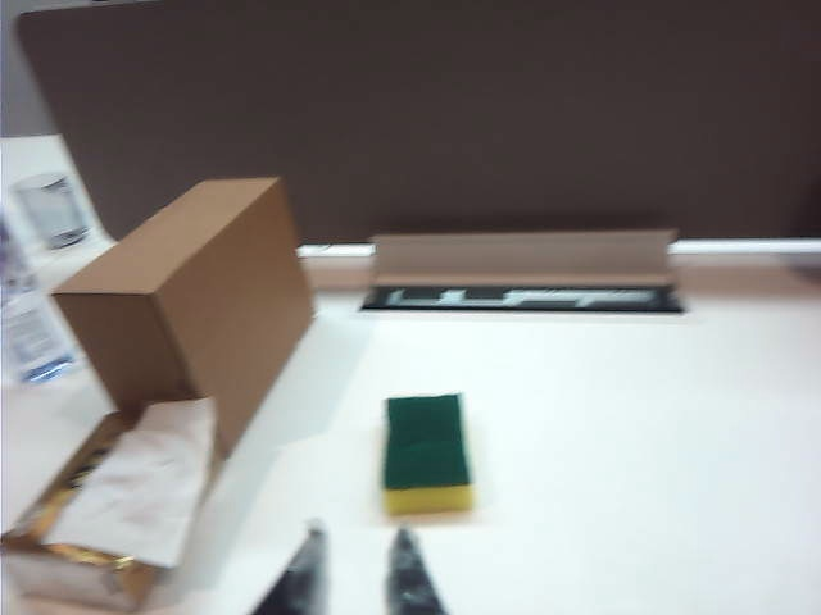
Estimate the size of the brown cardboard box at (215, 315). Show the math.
True span: about 23.2 cm
Opposite edges: (109, 393), (297, 257)
Span in pixels = sqrt((297 - 109)^2 + (393 - 257)^2) = 232 px
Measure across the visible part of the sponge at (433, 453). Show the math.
True span: about 6.2 cm
Opposite edges: (386, 457), (464, 451)
Span in pixels = sqrt((464 - 386)^2 + (457 - 451)^2) = 78 px
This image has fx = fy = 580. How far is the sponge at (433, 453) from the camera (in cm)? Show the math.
Distance = focal length * true span / span in pixels = 580 * 6.2 / 78 = 46.1 cm
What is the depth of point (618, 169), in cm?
69.1
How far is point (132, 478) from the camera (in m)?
0.426
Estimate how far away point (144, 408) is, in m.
0.493
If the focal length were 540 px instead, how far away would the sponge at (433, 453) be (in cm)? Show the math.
Distance = focal length * true span / span in pixels = 540 * 6.2 / 78 = 42.9 cm
